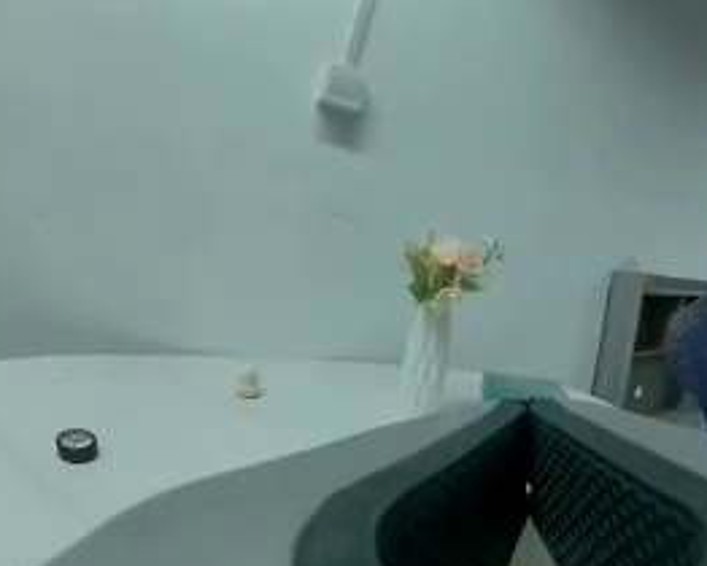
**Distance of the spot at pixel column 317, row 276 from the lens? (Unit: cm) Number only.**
91.2

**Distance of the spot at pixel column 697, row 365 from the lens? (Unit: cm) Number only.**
17.1

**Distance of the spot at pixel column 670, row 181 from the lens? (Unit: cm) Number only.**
125.7

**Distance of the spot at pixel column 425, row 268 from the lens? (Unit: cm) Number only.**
62.3

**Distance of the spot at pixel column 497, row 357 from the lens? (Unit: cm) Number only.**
110.4

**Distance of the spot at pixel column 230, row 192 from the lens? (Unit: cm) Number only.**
82.9

